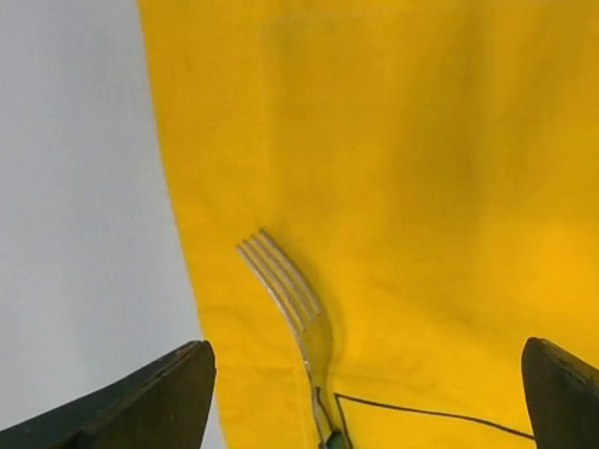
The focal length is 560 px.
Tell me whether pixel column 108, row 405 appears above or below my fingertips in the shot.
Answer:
Below.
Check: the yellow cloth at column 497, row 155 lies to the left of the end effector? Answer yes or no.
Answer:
no
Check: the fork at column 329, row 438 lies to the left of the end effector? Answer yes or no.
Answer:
yes
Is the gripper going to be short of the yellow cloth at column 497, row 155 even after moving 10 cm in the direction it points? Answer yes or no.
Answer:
no
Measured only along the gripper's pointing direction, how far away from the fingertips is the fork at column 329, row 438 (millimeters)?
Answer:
Approximately 27 mm.
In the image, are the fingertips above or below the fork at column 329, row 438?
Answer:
Above.
